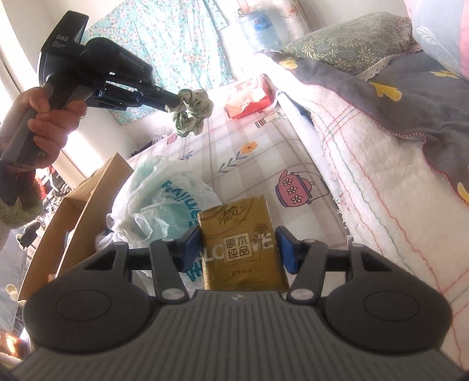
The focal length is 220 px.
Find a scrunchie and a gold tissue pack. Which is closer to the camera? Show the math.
Scrunchie: at (192, 113), depth ≈ 30.2 cm
Gold tissue pack: at (240, 245), depth ≈ 11.3 cm
Comparison: 11.3 < 30.2
Closer: gold tissue pack
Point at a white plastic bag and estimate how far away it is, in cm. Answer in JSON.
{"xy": [155, 205], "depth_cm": 26.3}
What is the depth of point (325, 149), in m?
0.262
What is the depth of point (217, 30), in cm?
155.6
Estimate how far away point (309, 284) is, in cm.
6.0
